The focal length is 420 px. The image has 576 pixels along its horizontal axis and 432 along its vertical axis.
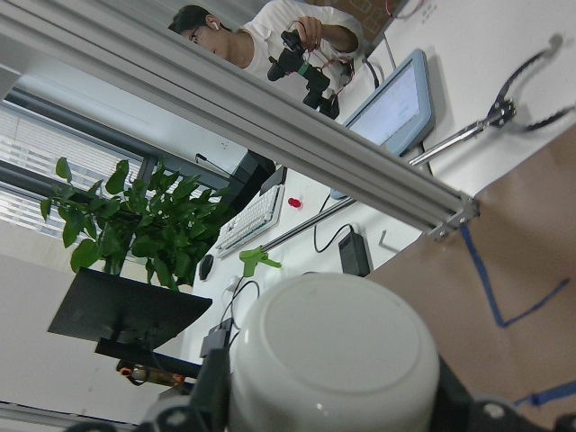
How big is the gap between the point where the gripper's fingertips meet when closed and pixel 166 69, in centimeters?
29.7

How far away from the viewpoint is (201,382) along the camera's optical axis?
0.420 feet

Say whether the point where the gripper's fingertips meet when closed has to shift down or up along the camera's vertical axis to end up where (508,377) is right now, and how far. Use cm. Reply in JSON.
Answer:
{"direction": "down", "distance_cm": 10.0}

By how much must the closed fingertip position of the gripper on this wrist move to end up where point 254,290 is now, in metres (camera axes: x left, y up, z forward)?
(0.113, -0.153, 1.028)

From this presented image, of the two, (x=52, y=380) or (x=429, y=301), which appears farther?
(x=52, y=380)

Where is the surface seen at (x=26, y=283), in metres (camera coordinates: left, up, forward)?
(1.497, -0.381, 2.370)

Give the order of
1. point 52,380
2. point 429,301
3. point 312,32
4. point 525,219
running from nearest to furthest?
point 525,219 < point 429,301 < point 312,32 < point 52,380

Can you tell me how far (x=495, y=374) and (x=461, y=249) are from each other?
0.15m

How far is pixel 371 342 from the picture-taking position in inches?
4.58

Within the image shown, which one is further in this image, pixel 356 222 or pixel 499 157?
pixel 356 222

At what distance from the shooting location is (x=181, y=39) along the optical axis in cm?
36.4

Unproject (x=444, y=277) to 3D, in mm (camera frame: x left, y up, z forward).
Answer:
(-191, -76, 518)

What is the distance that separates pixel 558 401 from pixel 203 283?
1390 millimetres

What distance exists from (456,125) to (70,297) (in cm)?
93.0

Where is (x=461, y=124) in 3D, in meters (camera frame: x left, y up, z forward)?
(-0.289, 0.154, 0.706)

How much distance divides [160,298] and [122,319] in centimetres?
17.6

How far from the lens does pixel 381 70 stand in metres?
1.02

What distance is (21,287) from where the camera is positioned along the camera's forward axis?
233.8cm

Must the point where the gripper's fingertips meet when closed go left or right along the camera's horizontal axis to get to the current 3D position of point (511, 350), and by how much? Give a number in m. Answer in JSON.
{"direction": "right", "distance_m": 0.208}

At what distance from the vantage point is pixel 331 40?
1.21 metres

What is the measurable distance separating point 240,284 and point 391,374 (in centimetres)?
120.6

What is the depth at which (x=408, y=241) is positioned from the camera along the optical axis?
0.71 meters

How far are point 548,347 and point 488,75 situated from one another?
1.560 ft

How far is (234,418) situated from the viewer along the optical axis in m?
0.12

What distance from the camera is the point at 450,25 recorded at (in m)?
0.83

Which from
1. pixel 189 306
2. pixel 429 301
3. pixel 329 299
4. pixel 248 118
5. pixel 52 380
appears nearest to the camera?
pixel 329 299
